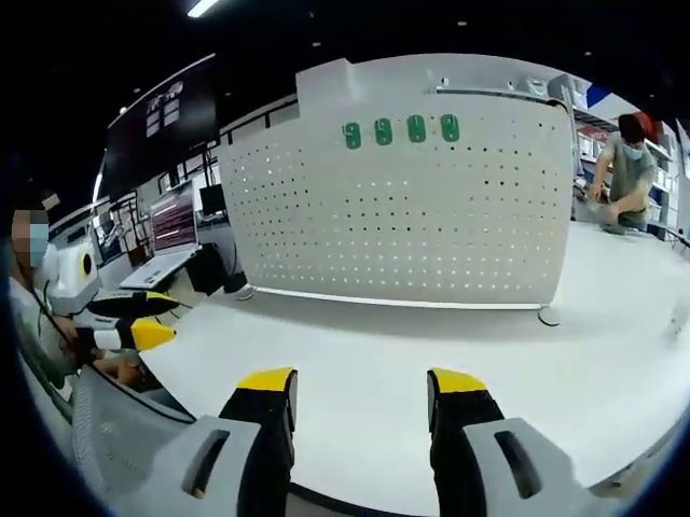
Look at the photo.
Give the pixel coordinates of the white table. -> x=453, y=357
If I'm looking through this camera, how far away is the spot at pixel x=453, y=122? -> 26.8 cm
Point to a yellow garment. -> Can't see any yellow garment
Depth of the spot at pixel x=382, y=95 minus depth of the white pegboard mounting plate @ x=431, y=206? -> 186.0 cm
